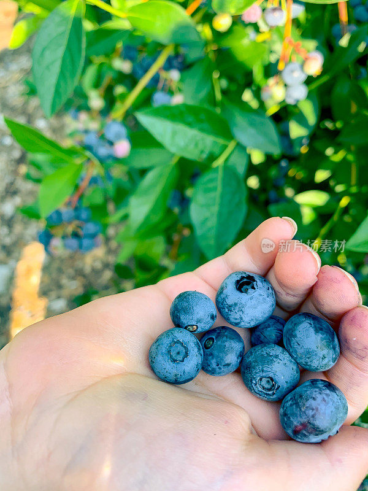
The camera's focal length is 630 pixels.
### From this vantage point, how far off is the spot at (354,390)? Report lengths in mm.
275 mm.

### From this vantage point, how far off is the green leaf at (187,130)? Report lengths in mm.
306 mm.

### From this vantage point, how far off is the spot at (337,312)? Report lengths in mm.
280 mm.

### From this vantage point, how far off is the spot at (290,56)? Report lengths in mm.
313 mm.

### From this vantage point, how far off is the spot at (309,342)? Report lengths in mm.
271 mm.

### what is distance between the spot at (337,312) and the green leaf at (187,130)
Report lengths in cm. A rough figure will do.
11 cm.

